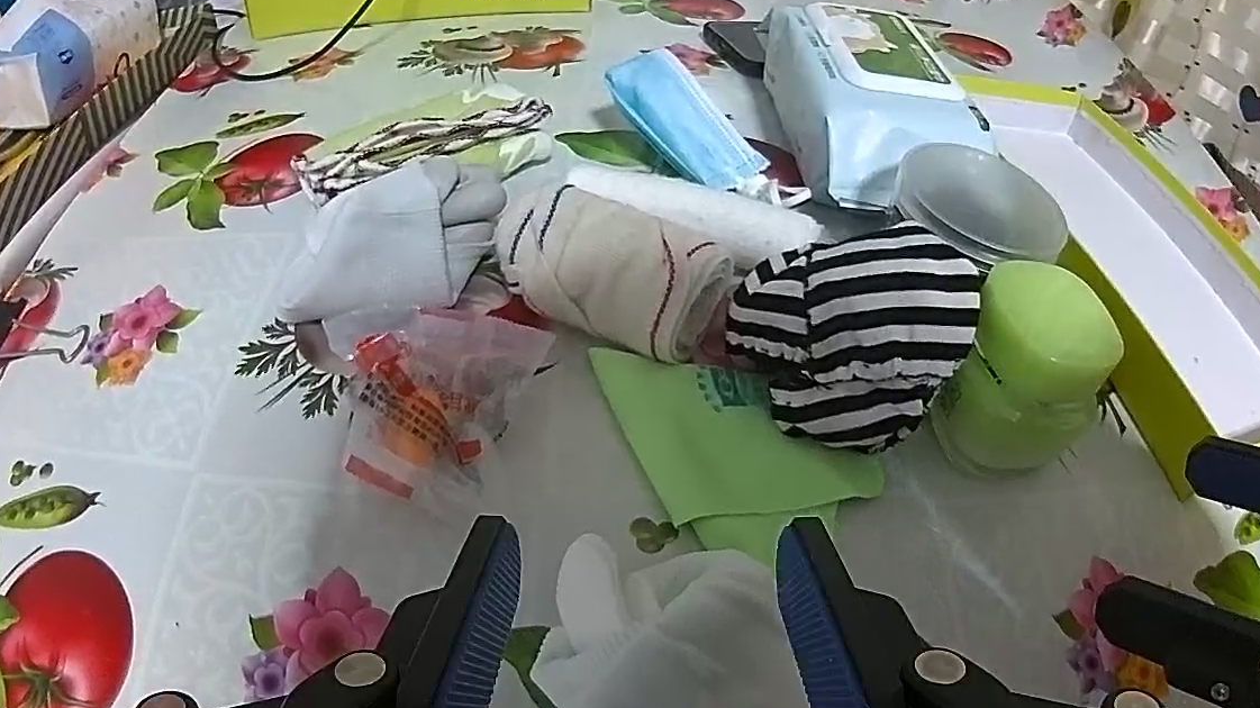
The beige cloth @ 643,282 measures 1.7in across.
The longest measurement of the beige cloth @ 643,282 is around 3.2in.
Side to side, the width of the black-and-white striped cloth @ 861,328 is about 2.7in.
A grasp on the plastic wrapper @ 436,383 requires a jaw opening of about 2.1in.
The plastic wrapper @ 436,383 lies at roughly 8.0in from the camera.
Taking depth into account, the plastic wrapper @ 436,383 and the beige cloth @ 643,282 are 2.8in apart.
